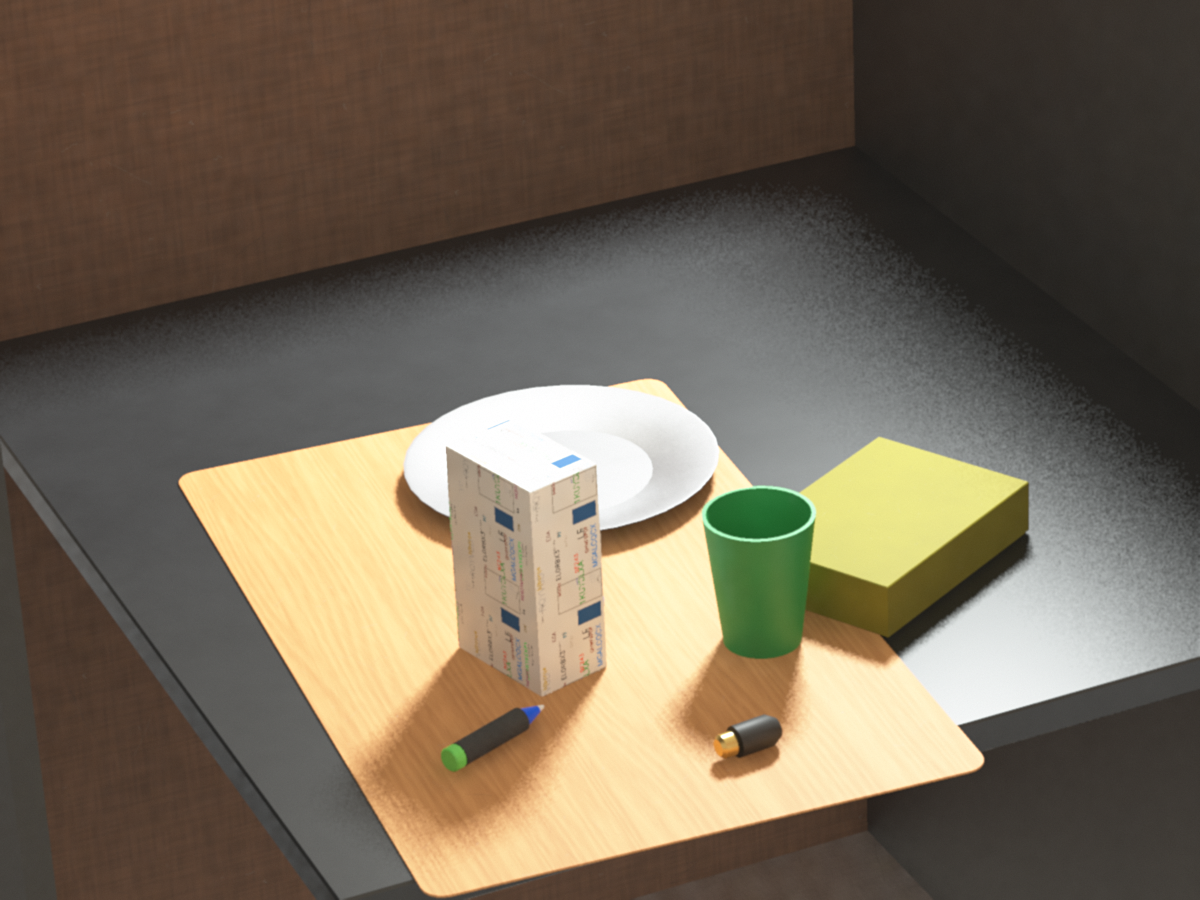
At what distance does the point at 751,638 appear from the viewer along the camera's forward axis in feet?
10.285

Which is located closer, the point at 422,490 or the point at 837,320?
the point at 422,490

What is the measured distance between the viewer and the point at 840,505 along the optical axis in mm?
3255

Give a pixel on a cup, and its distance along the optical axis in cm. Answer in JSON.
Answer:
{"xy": [760, 567], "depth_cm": 309.7}

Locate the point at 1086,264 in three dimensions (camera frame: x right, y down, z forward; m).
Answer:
(0.405, -0.154, 3.583)

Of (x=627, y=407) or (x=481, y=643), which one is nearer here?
(x=481, y=643)

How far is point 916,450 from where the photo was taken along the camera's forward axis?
3.327 m

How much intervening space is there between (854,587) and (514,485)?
285 millimetres

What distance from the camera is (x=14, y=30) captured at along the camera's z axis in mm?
3556

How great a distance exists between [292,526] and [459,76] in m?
0.564

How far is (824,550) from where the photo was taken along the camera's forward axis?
10.481ft

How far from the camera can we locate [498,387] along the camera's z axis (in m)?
3.552

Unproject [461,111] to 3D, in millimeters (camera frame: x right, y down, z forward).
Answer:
(-121, -296, 3765)

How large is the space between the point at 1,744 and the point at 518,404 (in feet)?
2.784

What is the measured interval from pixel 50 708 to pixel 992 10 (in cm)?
104.0

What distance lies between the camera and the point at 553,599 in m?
3.083

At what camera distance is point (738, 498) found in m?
3.154

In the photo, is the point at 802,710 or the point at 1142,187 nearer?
the point at 802,710
